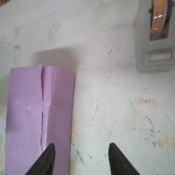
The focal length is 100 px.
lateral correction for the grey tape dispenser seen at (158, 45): Right.
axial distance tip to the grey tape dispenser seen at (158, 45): 4.0 inches.
